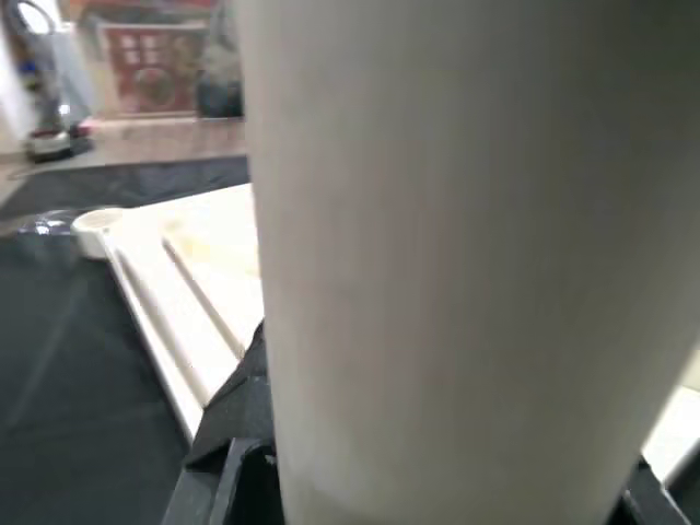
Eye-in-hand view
Check whether the distance from the camera to the surface at (84, 131) is below 2.3m. Return JSON. -> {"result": true}
What's the range from the camera to the surface at (317, 418) (m)? Return JSON. -> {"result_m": 0.062}
Depth-wise, the surface at (118, 261) or the surface at (266, 435): which comes first? Return JSON. -> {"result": "surface at (266, 435)"}
